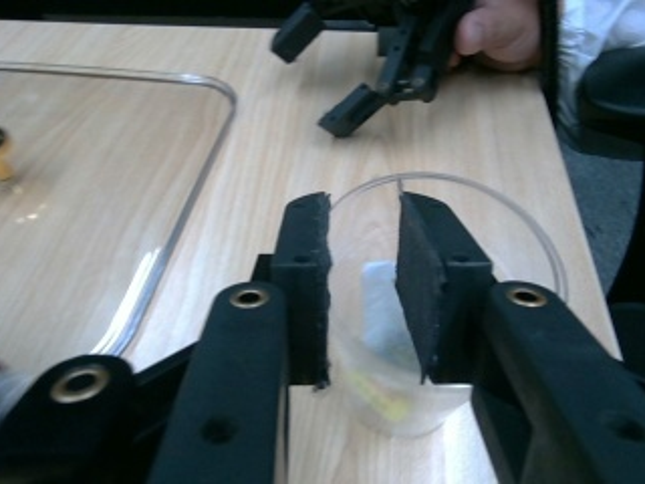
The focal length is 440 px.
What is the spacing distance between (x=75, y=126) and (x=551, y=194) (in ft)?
1.07

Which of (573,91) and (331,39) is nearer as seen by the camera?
(573,91)

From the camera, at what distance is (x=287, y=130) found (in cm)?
30.8

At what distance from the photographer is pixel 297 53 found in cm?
32.0

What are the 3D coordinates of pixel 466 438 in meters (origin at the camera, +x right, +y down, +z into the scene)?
(0.060, 0.082, 0.181)

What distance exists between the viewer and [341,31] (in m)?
0.39

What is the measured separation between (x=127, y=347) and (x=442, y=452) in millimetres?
152

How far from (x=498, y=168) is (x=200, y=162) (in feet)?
0.64

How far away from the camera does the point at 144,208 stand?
268 millimetres

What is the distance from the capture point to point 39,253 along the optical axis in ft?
0.82

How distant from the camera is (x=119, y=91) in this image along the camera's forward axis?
1.125ft

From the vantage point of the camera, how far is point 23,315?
0.23 m

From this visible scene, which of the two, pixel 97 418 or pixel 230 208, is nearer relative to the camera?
pixel 97 418

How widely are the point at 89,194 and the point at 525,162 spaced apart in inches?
10.94

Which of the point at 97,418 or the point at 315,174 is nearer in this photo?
the point at 97,418

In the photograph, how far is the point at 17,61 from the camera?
37.7cm

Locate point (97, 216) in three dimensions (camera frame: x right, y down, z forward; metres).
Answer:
(-0.135, -0.015, 0.265)
